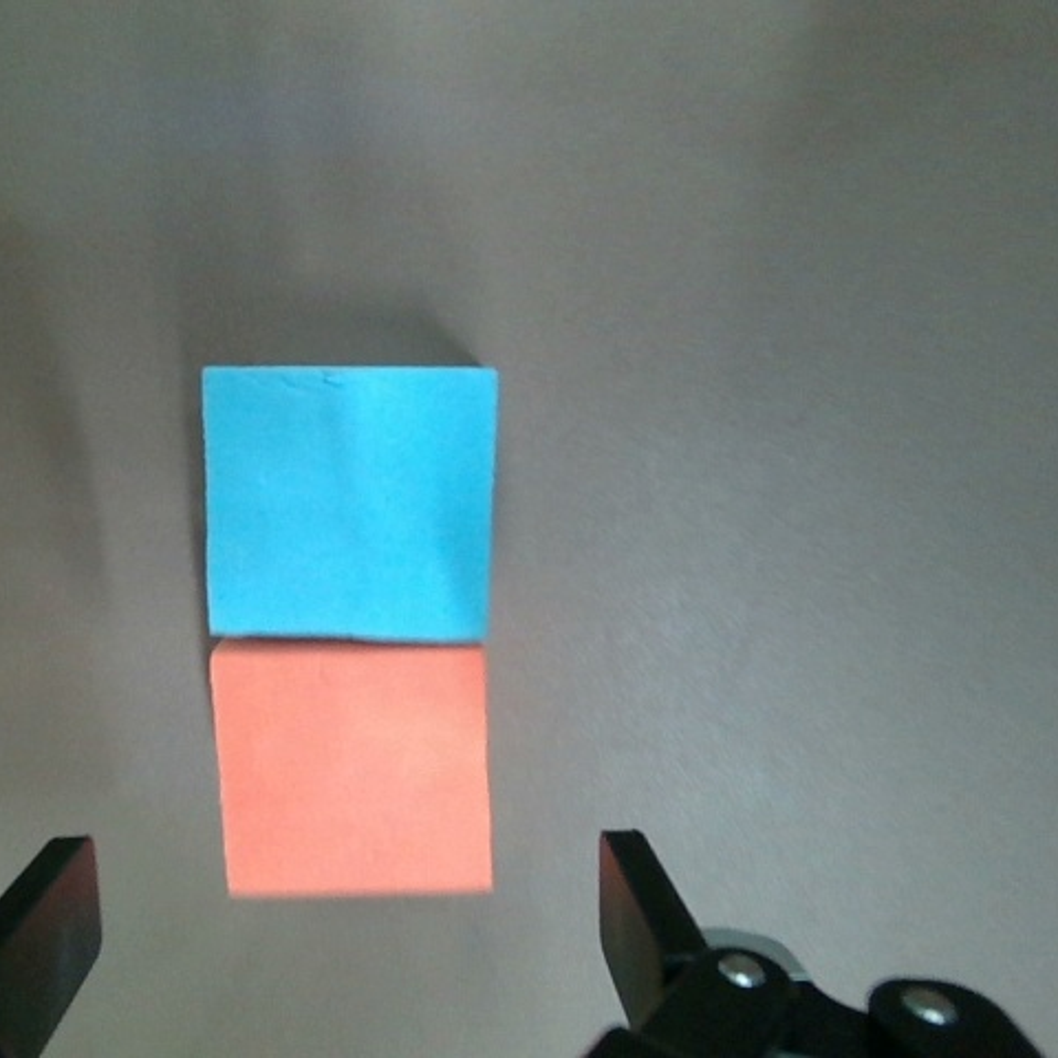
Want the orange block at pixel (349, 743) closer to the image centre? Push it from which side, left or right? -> Left.
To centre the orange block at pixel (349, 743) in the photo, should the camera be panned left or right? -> Left.
